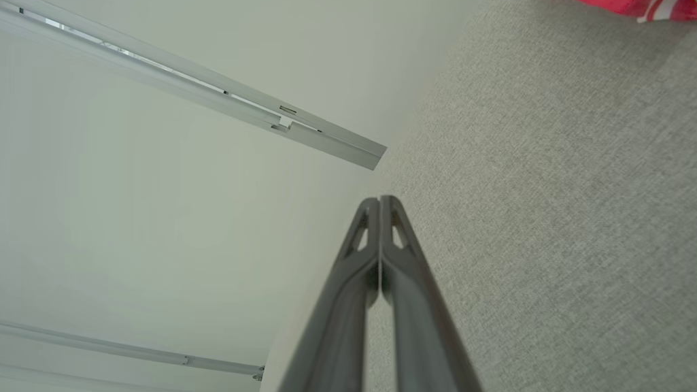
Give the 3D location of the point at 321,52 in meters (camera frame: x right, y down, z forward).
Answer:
(-0.051, -0.284, 0.652)

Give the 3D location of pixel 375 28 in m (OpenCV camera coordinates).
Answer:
(0.053, -0.320, 0.625)

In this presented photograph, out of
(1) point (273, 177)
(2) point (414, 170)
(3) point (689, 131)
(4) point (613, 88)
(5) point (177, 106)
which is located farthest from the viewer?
(1) point (273, 177)

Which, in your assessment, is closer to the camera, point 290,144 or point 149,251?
point 290,144

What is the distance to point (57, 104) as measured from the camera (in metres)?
0.709

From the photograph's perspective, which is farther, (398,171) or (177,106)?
(177,106)

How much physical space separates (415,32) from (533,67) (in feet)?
1.544

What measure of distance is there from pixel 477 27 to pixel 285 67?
1.445 ft

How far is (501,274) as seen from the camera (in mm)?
190

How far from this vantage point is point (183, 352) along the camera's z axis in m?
1.291

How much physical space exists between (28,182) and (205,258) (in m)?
0.451

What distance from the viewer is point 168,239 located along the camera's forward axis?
37.16 inches

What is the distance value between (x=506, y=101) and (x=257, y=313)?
1.112 metres

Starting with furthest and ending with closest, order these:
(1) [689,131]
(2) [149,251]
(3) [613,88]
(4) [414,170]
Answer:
(2) [149,251] > (4) [414,170] > (3) [613,88] > (1) [689,131]

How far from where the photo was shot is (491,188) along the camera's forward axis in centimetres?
21.8

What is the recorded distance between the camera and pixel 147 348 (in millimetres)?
1263

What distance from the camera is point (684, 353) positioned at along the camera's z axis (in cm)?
11.0

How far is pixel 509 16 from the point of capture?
0.872 feet

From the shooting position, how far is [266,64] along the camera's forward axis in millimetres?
667

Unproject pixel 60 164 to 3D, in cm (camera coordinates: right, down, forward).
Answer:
(-66.4, -7.3, 79.5)

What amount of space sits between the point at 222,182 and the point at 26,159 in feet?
1.446

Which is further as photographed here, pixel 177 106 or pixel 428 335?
pixel 177 106

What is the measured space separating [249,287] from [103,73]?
689 millimetres
